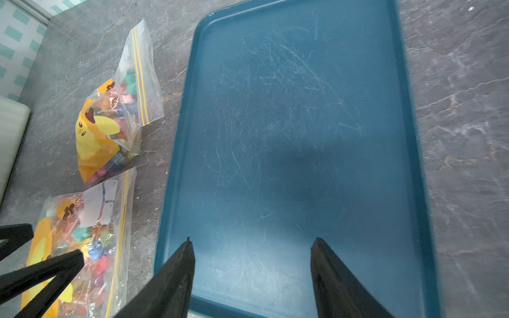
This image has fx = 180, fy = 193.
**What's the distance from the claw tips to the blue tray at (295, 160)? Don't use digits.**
One hundred twenty-five millimetres.

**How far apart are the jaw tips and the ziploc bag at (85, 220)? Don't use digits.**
Three hundred one millimetres.

